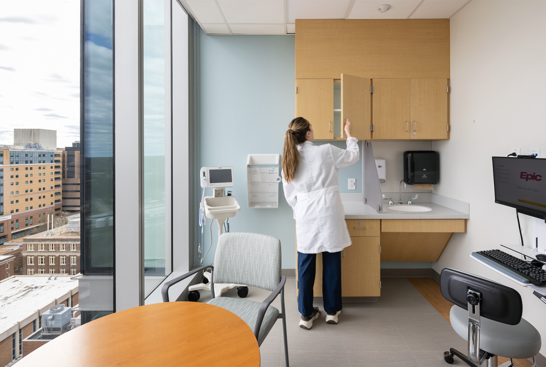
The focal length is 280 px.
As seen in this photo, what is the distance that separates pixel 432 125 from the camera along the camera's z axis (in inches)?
110

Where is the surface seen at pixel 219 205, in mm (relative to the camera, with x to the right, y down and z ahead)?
(-558, 228, 2963)

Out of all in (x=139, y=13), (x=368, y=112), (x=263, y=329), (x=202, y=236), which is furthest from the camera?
(x=202, y=236)

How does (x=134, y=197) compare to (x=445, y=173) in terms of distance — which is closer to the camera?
(x=134, y=197)

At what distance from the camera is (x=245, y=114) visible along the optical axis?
324cm

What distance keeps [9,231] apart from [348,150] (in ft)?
6.74

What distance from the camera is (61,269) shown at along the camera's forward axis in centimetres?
142

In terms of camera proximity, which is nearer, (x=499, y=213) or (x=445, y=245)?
(x=499, y=213)

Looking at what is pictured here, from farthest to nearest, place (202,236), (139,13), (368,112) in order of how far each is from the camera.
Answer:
(202,236)
(368,112)
(139,13)

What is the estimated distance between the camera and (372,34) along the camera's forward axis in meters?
2.79

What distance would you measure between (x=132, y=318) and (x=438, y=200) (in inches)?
119

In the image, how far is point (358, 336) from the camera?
215 centimetres

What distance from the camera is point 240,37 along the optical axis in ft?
10.5

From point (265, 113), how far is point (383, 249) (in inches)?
77.3

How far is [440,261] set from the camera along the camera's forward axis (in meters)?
3.03

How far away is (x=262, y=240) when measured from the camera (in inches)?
69.5

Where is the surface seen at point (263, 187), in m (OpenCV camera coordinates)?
(-0.11, 0.04, 3.12)

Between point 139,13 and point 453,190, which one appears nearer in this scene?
point 139,13

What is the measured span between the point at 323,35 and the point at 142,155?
2073mm

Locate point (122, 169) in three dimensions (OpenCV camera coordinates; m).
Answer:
(-0.98, -0.09, 1.84)

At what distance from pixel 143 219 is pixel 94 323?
0.94 meters

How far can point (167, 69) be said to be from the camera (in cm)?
293

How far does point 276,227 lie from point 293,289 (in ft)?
2.33
